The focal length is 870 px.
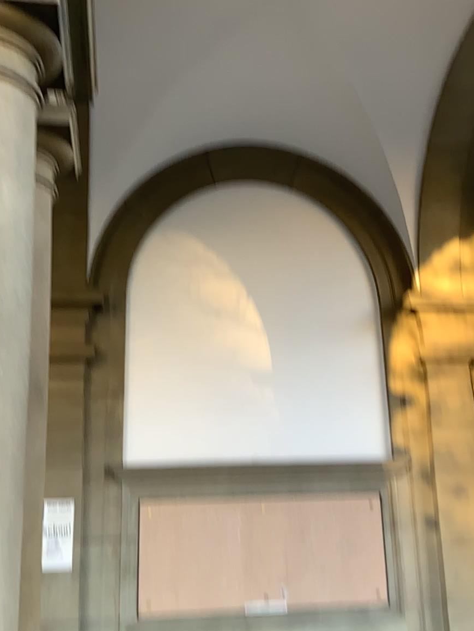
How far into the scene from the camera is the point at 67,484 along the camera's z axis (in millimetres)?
2817

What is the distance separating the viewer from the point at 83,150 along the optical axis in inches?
122

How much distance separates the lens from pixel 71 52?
2764 mm

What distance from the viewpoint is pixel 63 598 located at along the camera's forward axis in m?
2.68

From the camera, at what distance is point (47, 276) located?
9.87 ft

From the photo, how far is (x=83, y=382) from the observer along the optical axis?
2911 mm
